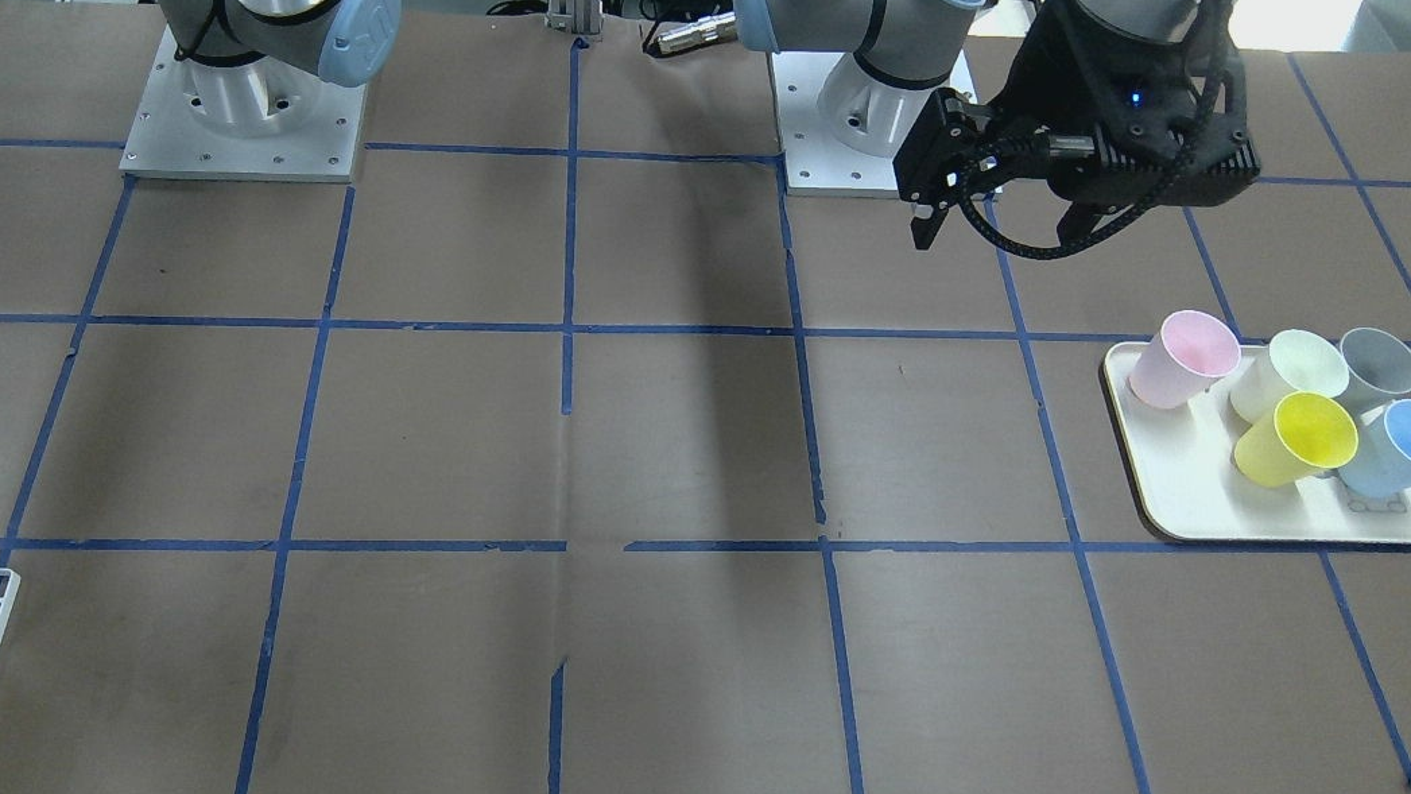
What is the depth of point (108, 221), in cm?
101.1
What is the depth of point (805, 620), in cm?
82.8
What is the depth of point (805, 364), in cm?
96.0
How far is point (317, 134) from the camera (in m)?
1.076
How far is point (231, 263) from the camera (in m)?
0.991
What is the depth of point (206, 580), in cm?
82.6
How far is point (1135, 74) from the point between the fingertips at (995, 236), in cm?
16.1
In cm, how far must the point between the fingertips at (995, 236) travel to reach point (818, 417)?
38.5
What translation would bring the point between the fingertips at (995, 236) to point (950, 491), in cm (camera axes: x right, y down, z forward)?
8.2, 18.4, 32.9
